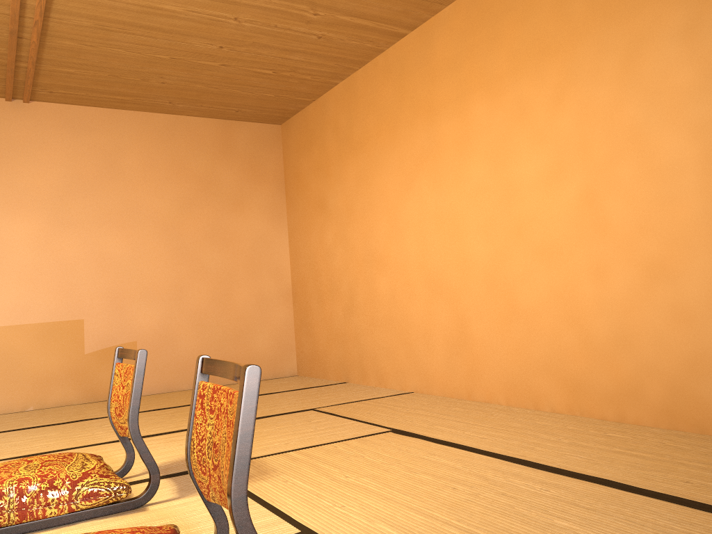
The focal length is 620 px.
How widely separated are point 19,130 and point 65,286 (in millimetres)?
1304

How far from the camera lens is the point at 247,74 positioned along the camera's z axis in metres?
4.81

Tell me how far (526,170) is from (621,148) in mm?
596

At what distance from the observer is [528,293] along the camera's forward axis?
11.2 ft

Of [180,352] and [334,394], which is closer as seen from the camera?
[334,394]

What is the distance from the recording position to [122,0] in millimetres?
3562

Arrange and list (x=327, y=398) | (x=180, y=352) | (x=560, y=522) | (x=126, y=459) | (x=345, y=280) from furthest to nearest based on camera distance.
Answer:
(x=180, y=352) → (x=345, y=280) → (x=327, y=398) → (x=126, y=459) → (x=560, y=522)

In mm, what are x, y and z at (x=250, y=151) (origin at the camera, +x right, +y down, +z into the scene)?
(-1023, -1237, 5987)

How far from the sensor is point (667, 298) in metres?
2.72

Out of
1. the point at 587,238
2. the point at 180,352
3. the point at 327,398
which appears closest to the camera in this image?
the point at 587,238

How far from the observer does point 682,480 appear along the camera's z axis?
6.63 ft

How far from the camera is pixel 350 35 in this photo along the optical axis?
4247mm

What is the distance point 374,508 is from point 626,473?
0.90m

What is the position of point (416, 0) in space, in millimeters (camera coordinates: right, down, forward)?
(376, -1724, 3810)

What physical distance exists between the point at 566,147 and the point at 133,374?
2335 millimetres

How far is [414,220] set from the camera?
4.31m

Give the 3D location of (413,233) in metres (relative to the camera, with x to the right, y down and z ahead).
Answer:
(0.40, -0.32, 4.32)

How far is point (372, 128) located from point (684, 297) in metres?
2.73

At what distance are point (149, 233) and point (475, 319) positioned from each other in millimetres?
3111

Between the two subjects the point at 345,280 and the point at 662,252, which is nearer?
the point at 662,252

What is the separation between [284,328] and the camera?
6030 millimetres

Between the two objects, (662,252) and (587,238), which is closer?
(662,252)

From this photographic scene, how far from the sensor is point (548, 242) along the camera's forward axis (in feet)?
10.8
